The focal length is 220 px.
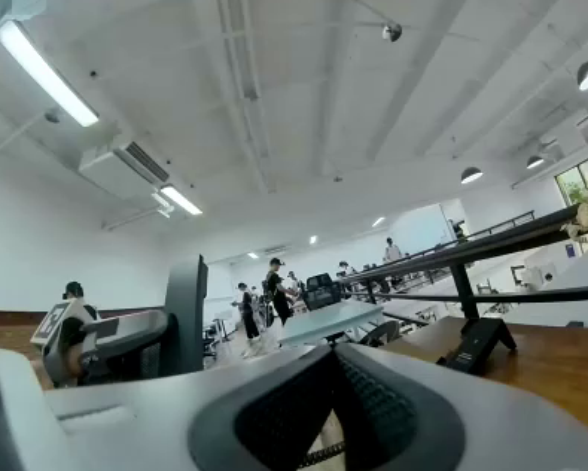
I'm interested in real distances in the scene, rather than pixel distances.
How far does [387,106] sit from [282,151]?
2251 millimetres

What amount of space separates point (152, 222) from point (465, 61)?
727.1 centimetres

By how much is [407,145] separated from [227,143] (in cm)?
392.6

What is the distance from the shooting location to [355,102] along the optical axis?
11.356ft

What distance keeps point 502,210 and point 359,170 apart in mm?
4193

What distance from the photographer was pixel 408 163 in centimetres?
518.8

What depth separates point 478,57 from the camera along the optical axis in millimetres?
2326

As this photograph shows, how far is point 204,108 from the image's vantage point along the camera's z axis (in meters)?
3.02

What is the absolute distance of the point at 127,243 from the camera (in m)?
4.59

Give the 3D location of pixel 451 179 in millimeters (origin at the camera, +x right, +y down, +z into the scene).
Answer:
(4123, -1522, 4955)

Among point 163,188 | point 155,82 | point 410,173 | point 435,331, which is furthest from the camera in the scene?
point 410,173

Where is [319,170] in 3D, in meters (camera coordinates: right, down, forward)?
(0.596, -1.600, 5.395)

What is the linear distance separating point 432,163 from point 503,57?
10.218 ft

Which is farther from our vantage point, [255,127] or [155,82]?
[255,127]

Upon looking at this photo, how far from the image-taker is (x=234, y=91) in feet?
9.12

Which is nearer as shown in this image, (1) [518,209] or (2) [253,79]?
(2) [253,79]

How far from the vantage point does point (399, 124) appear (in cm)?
397.7

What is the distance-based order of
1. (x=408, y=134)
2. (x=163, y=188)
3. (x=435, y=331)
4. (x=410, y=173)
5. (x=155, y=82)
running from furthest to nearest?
(x=410, y=173) → (x=408, y=134) → (x=163, y=188) → (x=155, y=82) → (x=435, y=331)

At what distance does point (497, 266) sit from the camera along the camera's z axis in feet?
13.83

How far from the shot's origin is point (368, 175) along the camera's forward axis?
5.34 metres

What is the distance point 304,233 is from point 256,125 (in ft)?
8.98

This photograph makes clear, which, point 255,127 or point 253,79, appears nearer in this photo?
point 253,79

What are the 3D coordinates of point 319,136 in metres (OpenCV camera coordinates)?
(0.463, -1.976, 4.253)
